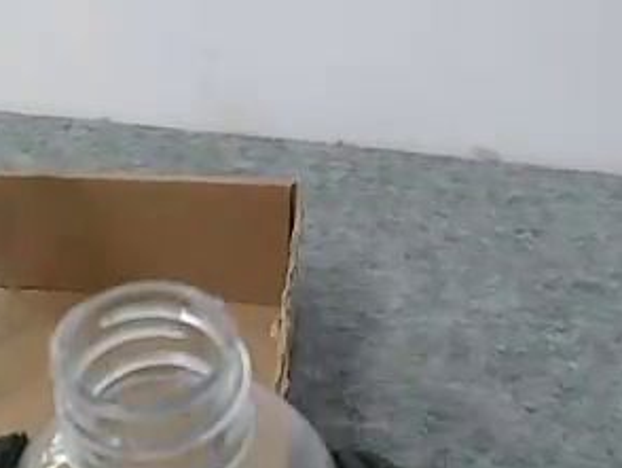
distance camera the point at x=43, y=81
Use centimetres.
50.9 cm or so.
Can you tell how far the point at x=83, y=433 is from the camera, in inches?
Looks like 4.1 in.
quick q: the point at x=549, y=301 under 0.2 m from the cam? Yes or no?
No.
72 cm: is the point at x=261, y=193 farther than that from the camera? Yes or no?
No.
